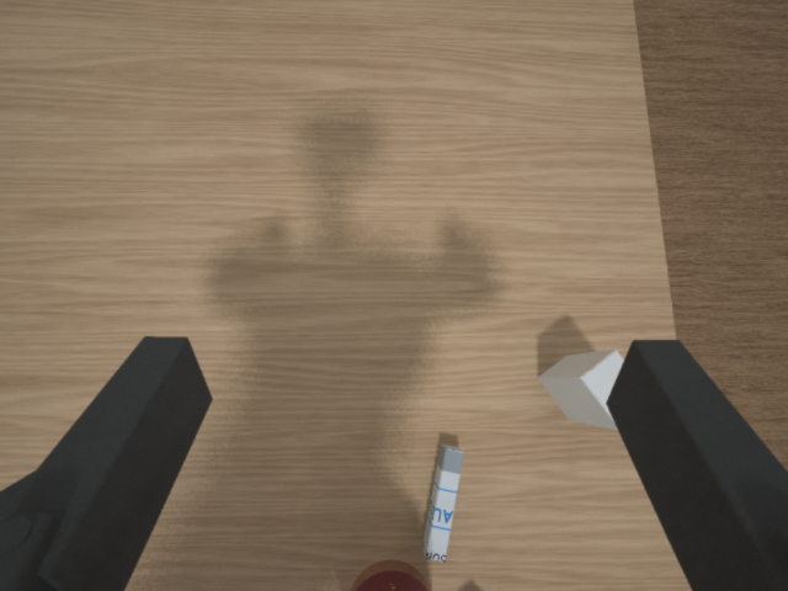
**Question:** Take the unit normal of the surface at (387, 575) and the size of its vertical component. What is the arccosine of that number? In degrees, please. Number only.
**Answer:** 90

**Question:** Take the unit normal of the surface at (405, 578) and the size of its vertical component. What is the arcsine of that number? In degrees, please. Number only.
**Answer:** 0

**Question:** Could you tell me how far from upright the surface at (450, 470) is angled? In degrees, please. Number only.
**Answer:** 89

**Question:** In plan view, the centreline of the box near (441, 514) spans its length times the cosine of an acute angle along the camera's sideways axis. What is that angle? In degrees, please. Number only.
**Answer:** 78

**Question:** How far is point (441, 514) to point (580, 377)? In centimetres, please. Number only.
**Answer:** 10.8

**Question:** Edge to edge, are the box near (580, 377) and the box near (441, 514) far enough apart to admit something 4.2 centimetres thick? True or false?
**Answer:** true

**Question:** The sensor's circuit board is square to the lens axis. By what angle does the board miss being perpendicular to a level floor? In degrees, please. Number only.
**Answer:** 79

